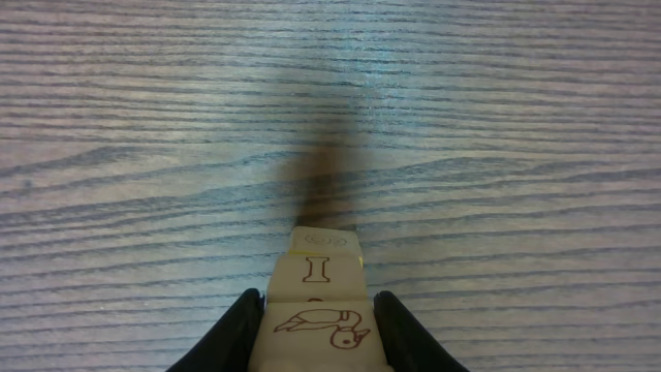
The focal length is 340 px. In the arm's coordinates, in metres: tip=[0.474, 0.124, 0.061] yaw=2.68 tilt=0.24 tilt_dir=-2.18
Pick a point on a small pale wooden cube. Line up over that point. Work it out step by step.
Small pale wooden cube: at (311, 278)
Going straight down, the gripper lands at: (326, 307)
Gap right in the picture ≈ -0.004 m
Gap up in the picture ≈ 0.002 m
Picture right, in the arm's axes = (cos(yaw), sin(yaw)) = (cos(2.68), sin(2.68)) = (-0.895, 0.445)
Picture up, in the arm's axes = (-sin(yaw), cos(yaw)) = (-0.445, -0.895)
Move = gap right × picture right + gap up × picture up = -0.004 × (-0.895, 0.445) + 0.002 × (-0.445, -0.895) = (0.003, -0.004) m
Goal = tip + move = (0.474, 0.124) + (0.003, -0.004) = (0.477, 0.120) m
Distance to move = √(0.003² + (-0.004)²) = 0.005 m
Lined up already (within 0.02 m)? 0.005 < 0.02, so yes
